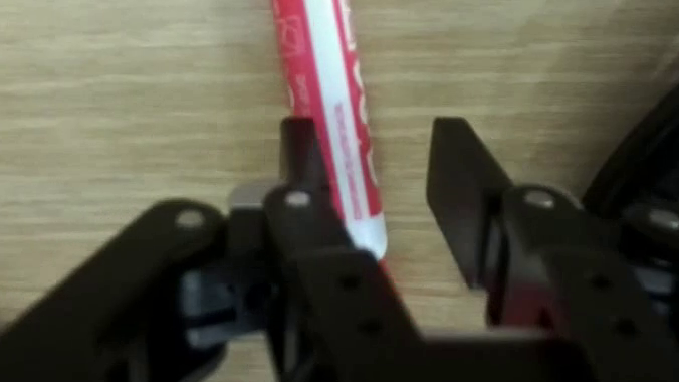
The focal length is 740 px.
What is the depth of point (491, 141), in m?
0.184
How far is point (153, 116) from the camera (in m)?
0.185
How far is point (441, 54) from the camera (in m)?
0.183
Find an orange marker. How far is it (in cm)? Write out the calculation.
Position in the image: (314, 22)
Endpoints: (284, 74), (358, 62)
Span in pixels = sqrt((358 - 284)^2 + (74 - 62)^2) = 75 px
Physical span: about 1.7 cm
Distance from the camera = focal length * physical span / span in pixels = 740 * 1.7 / 75 = 16.8 cm
